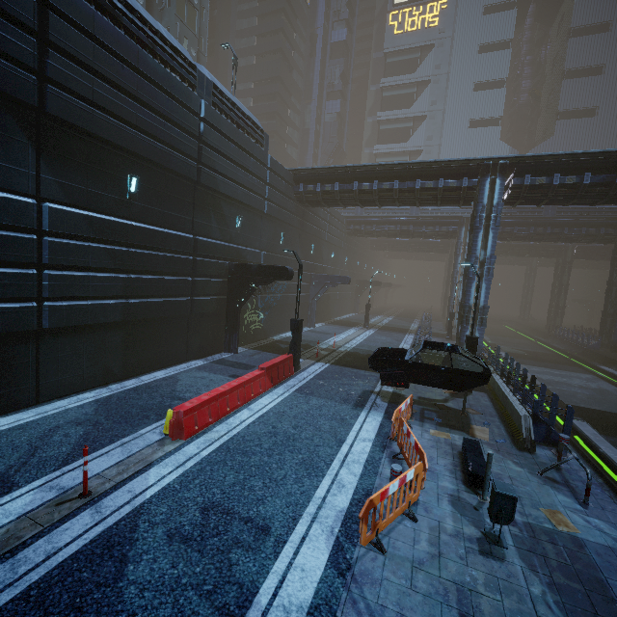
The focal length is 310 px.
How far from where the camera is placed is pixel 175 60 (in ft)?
41.8

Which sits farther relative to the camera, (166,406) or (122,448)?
(166,406)

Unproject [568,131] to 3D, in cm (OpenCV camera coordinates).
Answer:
(4050, -2758, 4809)

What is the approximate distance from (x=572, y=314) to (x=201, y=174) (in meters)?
83.2

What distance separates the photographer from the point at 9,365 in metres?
8.46

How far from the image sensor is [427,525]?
5785 mm

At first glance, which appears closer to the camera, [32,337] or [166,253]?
[32,337]

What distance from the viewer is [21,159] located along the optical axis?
8.21m

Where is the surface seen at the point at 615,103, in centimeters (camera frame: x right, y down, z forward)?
(4566, -3046, 4588)

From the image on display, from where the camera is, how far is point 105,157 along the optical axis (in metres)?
10.2

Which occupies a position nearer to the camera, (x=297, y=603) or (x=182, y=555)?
(x=297, y=603)

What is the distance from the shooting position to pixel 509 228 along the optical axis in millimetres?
30484

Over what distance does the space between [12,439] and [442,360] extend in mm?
13403

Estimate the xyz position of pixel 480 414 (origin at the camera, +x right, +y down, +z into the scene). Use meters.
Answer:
(6.31, 3.87, 11.31)

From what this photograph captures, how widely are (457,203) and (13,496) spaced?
23.7 metres

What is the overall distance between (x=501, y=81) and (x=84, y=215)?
66892 millimetres

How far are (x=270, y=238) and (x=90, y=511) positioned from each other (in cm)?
1752

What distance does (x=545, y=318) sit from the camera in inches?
2731

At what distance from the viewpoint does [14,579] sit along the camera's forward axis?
13.8 feet

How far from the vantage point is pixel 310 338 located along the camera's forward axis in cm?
2300

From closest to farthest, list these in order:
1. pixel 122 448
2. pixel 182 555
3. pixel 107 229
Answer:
pixel 182 555, pixel 122 448, pixel 107 229

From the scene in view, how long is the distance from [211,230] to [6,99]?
820cm

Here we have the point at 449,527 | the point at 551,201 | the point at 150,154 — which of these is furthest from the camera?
the point at 551,201
